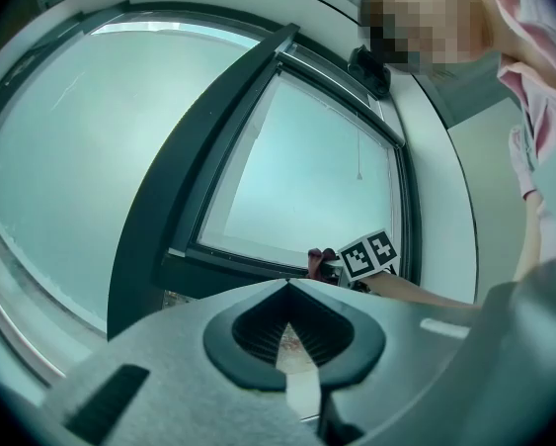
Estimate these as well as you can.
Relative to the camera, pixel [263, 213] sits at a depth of 40.8cm.
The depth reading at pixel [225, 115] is 29.8cm.
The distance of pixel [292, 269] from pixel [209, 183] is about 26.7cm.
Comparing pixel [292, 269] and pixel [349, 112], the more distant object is pixel [349, 112].
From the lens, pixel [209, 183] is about 28.6cm away.
